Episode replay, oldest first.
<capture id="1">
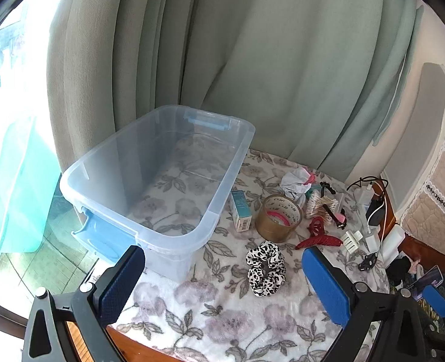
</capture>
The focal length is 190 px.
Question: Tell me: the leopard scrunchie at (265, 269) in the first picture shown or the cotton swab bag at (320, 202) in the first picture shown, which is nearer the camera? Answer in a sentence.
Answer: Of the leopard scrunchie at (265, 269) in the first picture shown and the cotton swab bag at (320, 202) in the first picture shown, the camera is closer to the leopard scrunchie.

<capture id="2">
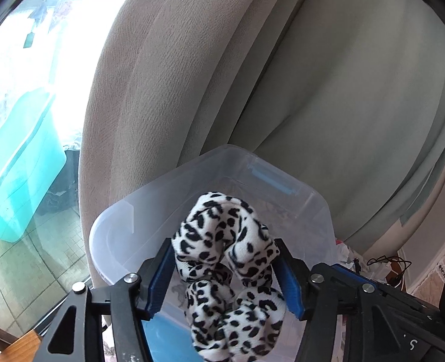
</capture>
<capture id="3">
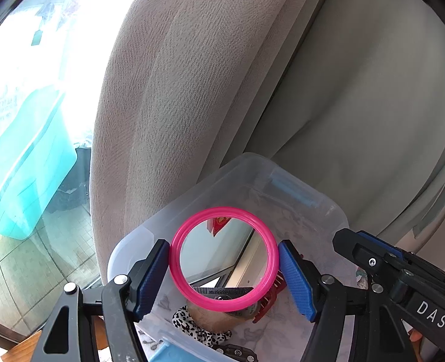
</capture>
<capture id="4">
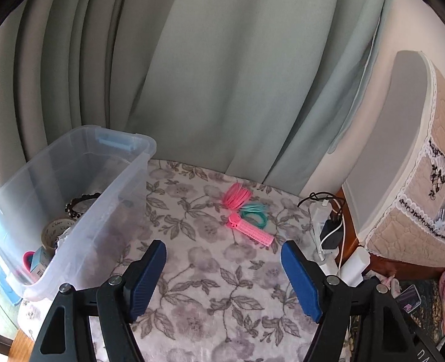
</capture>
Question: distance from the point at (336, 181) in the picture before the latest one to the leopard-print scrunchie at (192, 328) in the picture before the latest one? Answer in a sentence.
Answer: The point at (336, 181) in the picture before the latest one and the leopard-print scrunchie at (192, 328) in the picture before the latest one sit about 16.9 inches from each other.

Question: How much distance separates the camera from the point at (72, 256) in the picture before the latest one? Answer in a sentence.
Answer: The z-distance from the camera to the point at (72, 256) in the picture before the latest one is 27.7 inches.

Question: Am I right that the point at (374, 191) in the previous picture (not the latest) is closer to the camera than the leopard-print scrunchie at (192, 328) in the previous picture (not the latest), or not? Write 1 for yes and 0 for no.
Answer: 0

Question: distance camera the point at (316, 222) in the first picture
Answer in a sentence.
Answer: The camera sees the point at (316, 222) in the first picture at a depth of 14.7 inches.

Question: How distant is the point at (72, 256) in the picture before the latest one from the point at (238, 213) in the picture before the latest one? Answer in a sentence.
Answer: The distance of the point at (238, 213) in the picture before the latest one from the point at (72, 256) in the picture before the latest one is about 42.4 inches.

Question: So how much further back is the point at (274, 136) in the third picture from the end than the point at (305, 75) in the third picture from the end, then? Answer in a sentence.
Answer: Behind the point at (305, 75) in the third picture from the end, at a greater camera distance, sits the point at (274, 136) in the third picture from the end, by 3.5 inches.

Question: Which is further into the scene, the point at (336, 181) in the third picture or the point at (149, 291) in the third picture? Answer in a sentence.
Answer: When the point at (336, 181) in the third picture and the point at (149, 291) in the third picture are compared by camera distance, the farther is the point at (336, 181) in the third picture.

